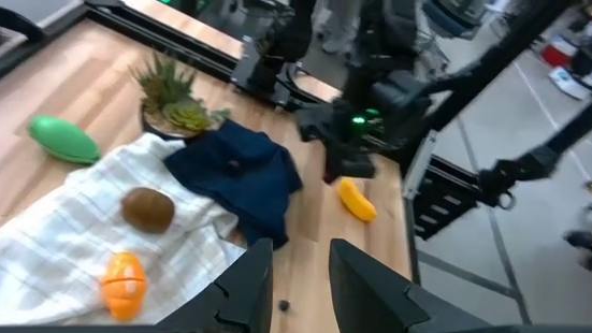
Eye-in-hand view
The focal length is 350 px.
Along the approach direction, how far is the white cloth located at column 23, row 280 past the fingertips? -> 0.20 m.
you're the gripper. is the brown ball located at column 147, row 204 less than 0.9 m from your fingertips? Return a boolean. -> True
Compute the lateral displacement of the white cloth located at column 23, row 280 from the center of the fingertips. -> Left 0.27 m.
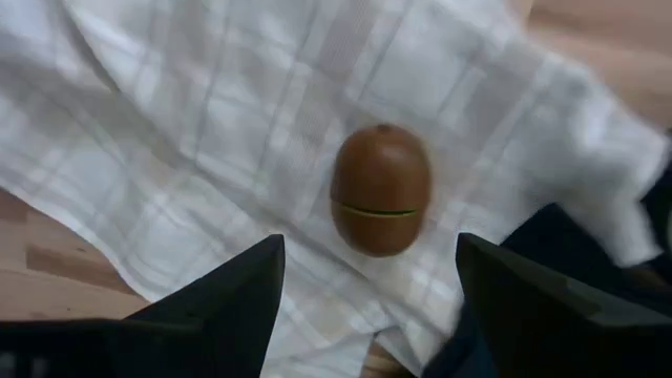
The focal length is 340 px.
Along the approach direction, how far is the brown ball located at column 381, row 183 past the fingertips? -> 0.05 m.
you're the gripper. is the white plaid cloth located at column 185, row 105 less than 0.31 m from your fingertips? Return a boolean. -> True
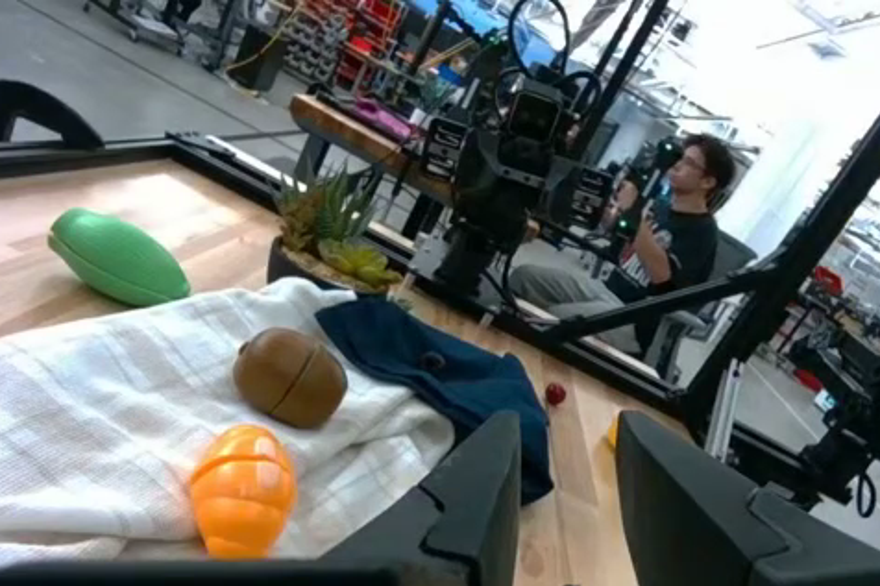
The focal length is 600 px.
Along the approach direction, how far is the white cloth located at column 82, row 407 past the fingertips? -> 0.15 m.
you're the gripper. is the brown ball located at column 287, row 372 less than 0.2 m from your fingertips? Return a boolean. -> False
